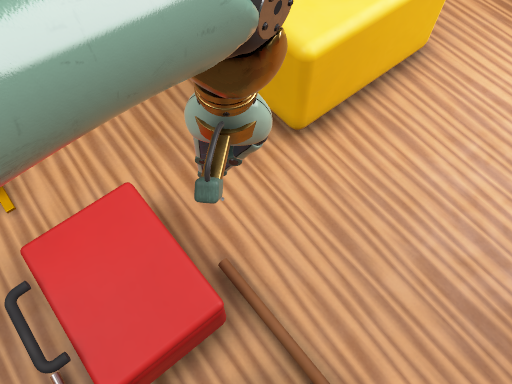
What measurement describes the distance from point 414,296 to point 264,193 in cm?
26.1

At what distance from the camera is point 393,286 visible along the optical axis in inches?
22.48

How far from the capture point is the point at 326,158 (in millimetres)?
678

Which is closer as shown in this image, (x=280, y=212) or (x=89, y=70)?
(x=89, y=70)

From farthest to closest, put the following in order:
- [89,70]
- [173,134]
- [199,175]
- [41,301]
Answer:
1. [173,134]
2. [41,301]
3. [199,175]
4. [89,70]

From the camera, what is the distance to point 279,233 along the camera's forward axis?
61.1cm

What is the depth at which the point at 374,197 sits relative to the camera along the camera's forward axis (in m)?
0.641

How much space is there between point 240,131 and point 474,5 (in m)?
0.859

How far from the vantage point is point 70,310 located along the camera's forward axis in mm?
469

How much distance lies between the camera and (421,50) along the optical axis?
803 mm

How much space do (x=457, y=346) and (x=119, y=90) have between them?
55.7 cm

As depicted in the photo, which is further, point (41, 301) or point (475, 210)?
point (475, 210)

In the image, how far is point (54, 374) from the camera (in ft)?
1.660

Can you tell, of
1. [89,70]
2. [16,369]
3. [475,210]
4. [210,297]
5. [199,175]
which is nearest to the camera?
[89,70]

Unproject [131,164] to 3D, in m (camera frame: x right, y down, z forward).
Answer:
(-0.204, -0.045, 0.673)

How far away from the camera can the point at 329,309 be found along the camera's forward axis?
55.6 cm

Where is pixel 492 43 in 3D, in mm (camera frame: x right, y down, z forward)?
(468, -294, 812)

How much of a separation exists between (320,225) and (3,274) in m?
0.461

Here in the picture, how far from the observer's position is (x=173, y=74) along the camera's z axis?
0.144 metres

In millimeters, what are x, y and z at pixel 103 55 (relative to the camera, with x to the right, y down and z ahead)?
(-42, -38, 113)

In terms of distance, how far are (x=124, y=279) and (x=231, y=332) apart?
0.518ft

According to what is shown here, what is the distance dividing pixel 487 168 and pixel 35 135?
27.91 inches

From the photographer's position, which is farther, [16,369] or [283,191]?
[283,191]
